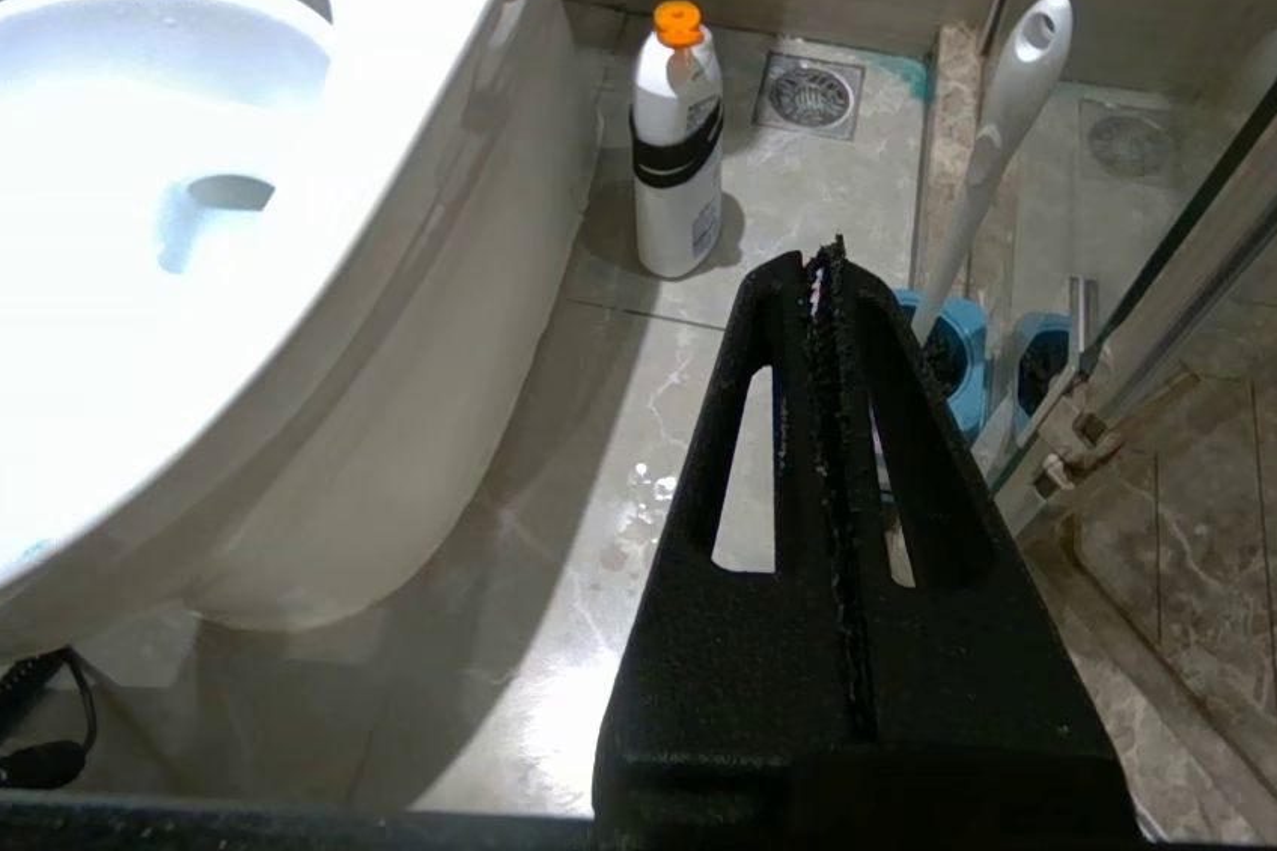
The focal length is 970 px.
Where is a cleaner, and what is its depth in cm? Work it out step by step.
Pixel: (675, 143)
Edge pixels: (631, 140), (722, 140)
Span in the image = 722 - 631 = 91 px
Real span: about 6.9 cm
Depth = focal length * real span / span in the image = 970 * 6.9 / 91 = 73.5 cm
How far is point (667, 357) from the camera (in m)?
0.81
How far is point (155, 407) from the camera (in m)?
0.35
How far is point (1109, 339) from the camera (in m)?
0.41
